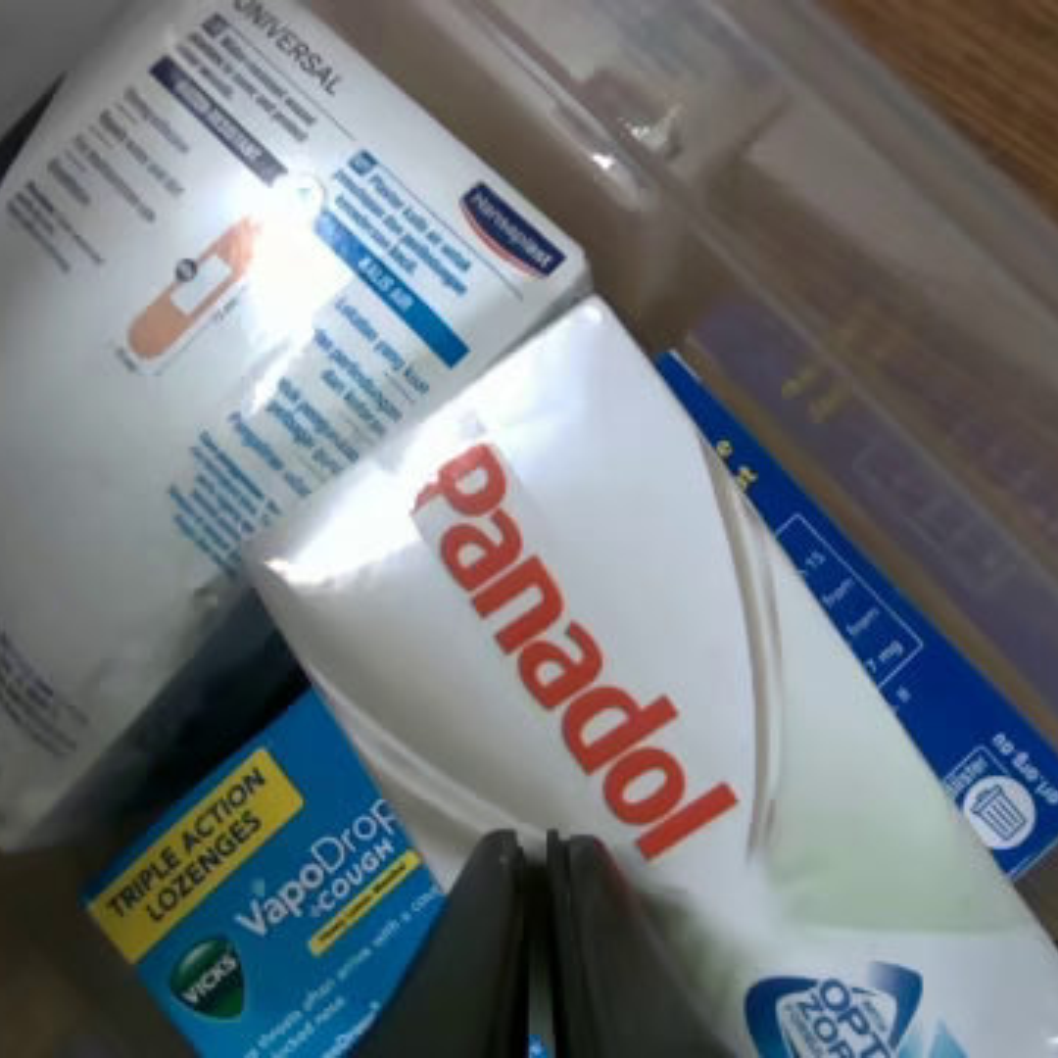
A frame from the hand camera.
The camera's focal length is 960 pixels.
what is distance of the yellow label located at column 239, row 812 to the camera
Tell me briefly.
The yellow label located at column 239, row 812 lies at roughly 12.6 centimetres from the camera.
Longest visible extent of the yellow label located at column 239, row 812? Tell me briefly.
The estimated length of the yellow label located at column 239, row 812 is 3.2 centimetres.
